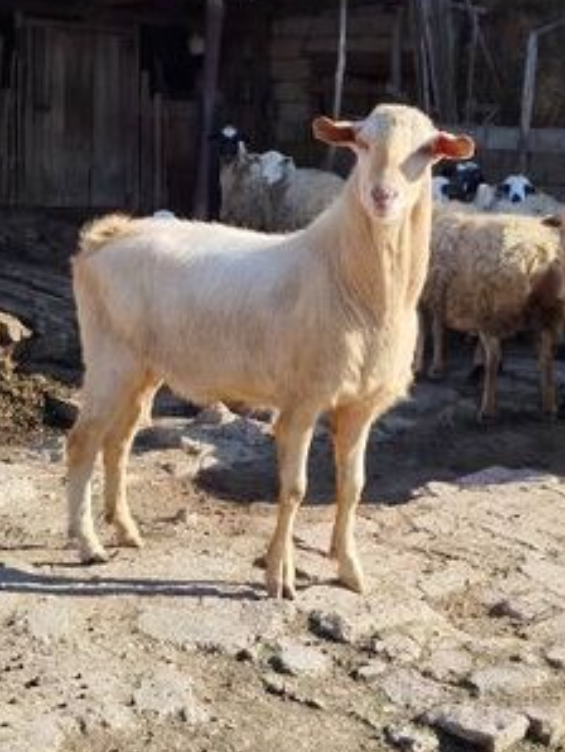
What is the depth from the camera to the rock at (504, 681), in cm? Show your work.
Opposite edges: (467, 676), (549, 685)
Real size across the view ≈ 29.1 cm
Apparent size = √((549 - 467)² + (685 - 676)²) = 82 px
Focal length ≈ 1340 px
Distance from the camera = focal length × real size / apparent size = 1340 × 29.1 / 82 = 475.5 cm
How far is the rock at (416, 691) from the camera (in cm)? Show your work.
Opposite edges: (381, 677), (450, 705)
Real size across the view ≈ 25.5 cm
Apparent size = √((450 - 381)² + (705 - 677)²) = 74 px
Distance from the camera = focal length × real size / apparent size = 1340 × 25.5 / 74 = 461.8 cm
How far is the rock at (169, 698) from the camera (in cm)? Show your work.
Opposite edges: (131, 704), (204, 704)
Real size across the view ≈ 23.5 cm
Apparent size = 204 - 131 = 73 px
Distance from the camera = focal length × real size / apparent size = 1340 × 23.5 / 73 = 431.4 cm
